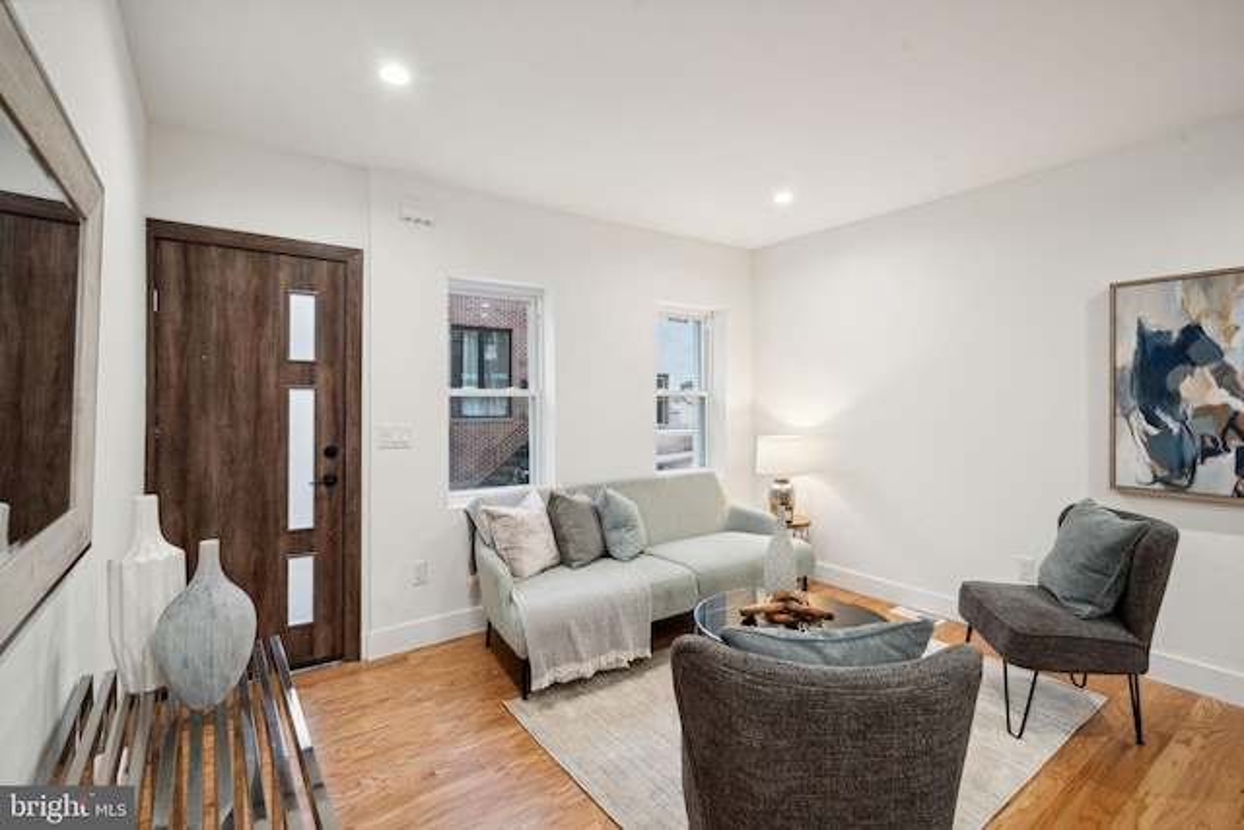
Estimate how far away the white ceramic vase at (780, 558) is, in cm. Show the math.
Endpoints: (780, 507), (780, 594)
Real span ~ 39.4 cm
Span in pixels = 594 - 507 = 87 px
Focal length ~ 570 px
Depth = focal length * real span / span in pixels = 570 * 39.4 / 87 = 258.1 cm
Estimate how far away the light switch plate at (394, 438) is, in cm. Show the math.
Endpoints: (375, 437), (412, 437)
Real span ~ 20.3 cm
Span in pixels = 412 - 375 = 37 px
Depth = focal length * real span / span in pixels = 570 * 20.3 / 37 = 312.7 cm
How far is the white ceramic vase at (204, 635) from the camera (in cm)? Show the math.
Endpoints: (217, 539), (191, 709)
Real span ~ 38.3 cm
Span in pixels = sqrt((217 - 191)**2 + (709 - 539)**2) = 172 px
Depth = focal length * real span / span in pixels = 570 * 38.3 / 172 = 126.9 cm
